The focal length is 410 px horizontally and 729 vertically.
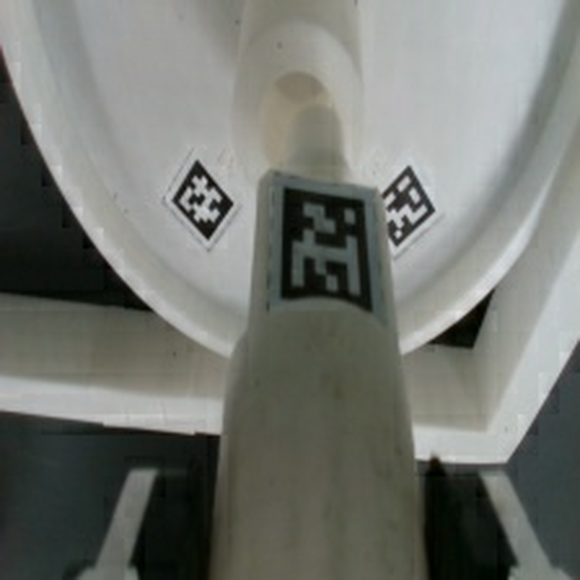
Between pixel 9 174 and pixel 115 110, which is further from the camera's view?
pixel 9 174

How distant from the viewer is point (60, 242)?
0.208m

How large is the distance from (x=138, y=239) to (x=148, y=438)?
0.126 m

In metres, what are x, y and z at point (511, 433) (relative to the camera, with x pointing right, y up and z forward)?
(0.111, -0.043, 0.210)

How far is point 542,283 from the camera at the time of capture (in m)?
0.168

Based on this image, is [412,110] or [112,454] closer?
[412,110]

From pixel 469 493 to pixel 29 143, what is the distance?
0.191m

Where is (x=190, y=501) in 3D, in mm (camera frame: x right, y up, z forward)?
(-21, -24, 81)

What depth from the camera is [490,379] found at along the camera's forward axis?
20.7 centimetres

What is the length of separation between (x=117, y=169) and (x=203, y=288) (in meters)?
0.053

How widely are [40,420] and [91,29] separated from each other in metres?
0.204

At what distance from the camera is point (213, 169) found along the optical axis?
178 millimetres

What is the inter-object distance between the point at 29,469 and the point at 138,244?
21.3 cm

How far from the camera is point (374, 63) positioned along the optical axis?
15.1cm

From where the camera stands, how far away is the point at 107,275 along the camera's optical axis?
21.6cm

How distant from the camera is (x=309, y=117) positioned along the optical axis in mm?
117

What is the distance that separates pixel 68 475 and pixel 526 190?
33.3 cm

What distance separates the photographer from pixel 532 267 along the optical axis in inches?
6.85

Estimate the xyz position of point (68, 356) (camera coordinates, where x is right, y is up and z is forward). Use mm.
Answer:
(-120, -21, 219)

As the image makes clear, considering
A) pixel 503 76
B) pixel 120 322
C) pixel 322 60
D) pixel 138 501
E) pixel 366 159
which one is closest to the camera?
pixel 138 501

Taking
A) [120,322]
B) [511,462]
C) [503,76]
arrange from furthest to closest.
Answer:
[511,462] > [120,322] > [503,76]

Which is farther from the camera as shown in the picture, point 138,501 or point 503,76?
point 503,76

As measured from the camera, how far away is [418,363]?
8.81 inches
